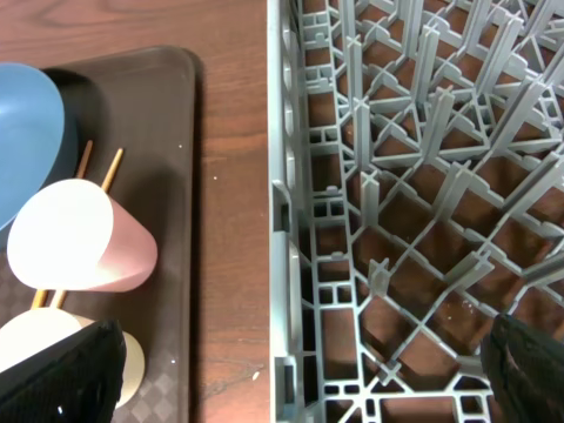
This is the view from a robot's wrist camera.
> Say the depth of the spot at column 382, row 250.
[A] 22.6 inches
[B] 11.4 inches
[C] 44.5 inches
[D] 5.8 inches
[B] 11.4 inches
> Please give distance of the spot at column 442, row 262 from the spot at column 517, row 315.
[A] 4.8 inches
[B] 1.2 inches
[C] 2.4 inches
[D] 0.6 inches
[C] 2.4 inches
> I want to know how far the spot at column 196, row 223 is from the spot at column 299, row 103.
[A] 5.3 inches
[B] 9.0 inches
[A] 5.3 inches
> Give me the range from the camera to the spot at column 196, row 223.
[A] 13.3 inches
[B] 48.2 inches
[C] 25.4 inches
[A] 13.3 inches
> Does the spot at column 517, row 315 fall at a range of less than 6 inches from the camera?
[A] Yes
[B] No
[B] No
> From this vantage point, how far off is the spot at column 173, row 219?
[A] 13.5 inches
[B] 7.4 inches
[A] 13.5 inches
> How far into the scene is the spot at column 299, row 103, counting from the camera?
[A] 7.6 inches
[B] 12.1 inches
[B] 12.1 inches
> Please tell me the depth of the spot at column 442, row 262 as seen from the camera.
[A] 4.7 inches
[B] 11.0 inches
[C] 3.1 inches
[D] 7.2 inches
[B] 11.0 inches
